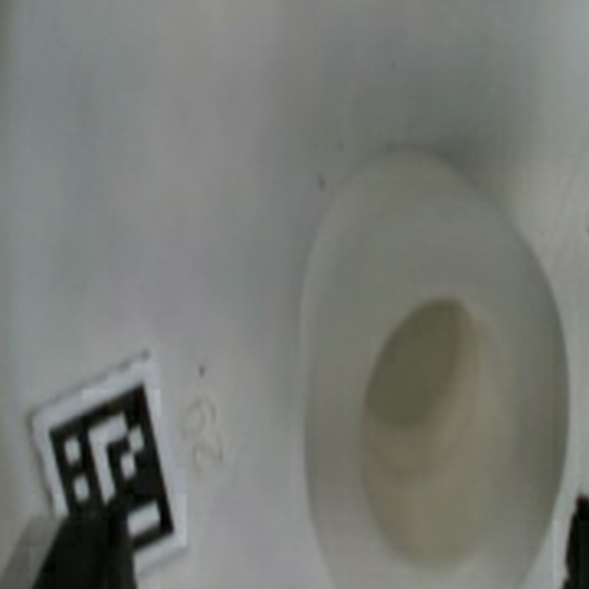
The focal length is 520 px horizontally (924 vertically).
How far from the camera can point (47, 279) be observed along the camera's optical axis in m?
0.114

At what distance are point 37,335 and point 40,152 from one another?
0.023m

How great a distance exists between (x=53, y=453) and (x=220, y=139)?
0.183ft

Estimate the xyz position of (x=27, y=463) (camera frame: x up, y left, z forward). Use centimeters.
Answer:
(-2.1, 6.0, 12.1)

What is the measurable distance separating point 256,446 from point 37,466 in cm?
4.9

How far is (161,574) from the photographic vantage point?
0.126m

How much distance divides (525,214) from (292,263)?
0.172ft

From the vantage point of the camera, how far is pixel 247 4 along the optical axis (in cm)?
10.5

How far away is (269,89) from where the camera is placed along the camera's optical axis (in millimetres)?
108

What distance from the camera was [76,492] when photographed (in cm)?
12.2

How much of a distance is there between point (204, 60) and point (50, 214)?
3.7 centimetres

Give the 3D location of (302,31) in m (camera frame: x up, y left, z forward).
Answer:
(0.031, -0.002, 0.106)

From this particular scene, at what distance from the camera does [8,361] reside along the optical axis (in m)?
0.117

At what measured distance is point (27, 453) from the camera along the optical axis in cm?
12.0

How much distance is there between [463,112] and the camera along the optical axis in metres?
0.110

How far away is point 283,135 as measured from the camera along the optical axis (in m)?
0.109

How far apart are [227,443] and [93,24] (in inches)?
2.26

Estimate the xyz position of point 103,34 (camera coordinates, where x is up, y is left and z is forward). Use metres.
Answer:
(0.029, 0.038, 0.105)
